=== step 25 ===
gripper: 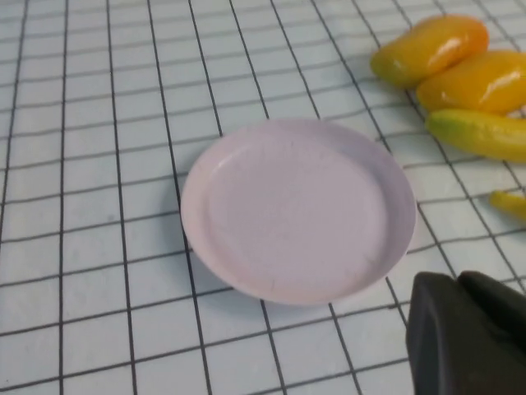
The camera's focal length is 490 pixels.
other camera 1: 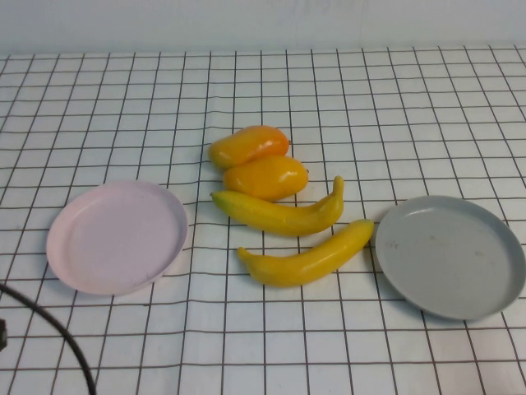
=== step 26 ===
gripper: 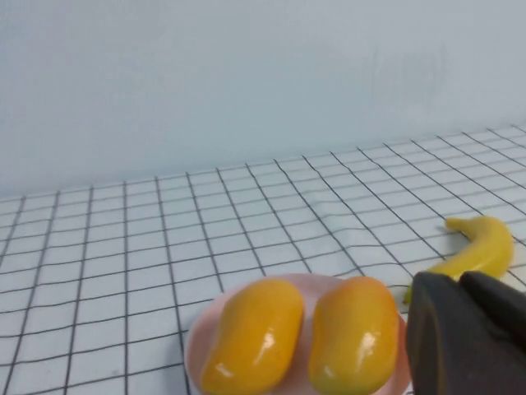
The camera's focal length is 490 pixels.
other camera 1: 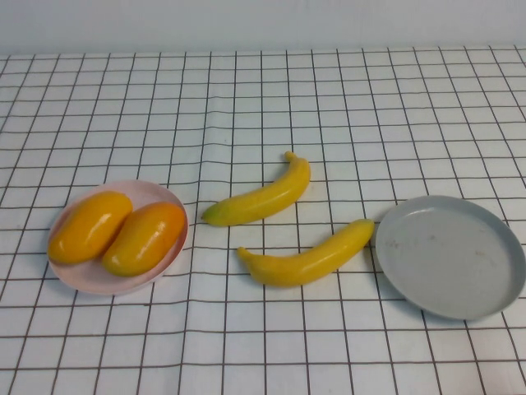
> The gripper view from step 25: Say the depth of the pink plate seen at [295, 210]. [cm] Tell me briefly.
Looks like 40.3 cm.
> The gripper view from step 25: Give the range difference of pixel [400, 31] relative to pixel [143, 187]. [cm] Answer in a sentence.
Pixel [400, 31] sits 11.6 cm further back.
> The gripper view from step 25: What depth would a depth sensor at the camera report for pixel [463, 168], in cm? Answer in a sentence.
I'd estimate 42.5 cm.
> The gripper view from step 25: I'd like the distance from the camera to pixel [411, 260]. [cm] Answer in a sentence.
I'd say 37.7 cm.
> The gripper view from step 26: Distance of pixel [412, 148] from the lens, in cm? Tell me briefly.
Roughly 78.0 cm from the viewpoint.
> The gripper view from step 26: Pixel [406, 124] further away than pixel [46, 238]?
Yes.
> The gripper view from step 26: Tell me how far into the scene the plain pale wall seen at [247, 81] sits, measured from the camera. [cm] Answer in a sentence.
I'd say 70.5 cm.
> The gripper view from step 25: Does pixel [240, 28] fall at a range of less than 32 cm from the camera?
No.
